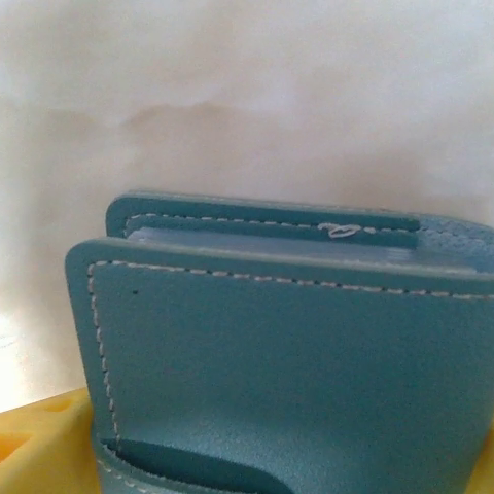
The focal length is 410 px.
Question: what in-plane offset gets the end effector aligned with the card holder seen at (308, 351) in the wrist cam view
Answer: 4mm to the right, then 32mm up

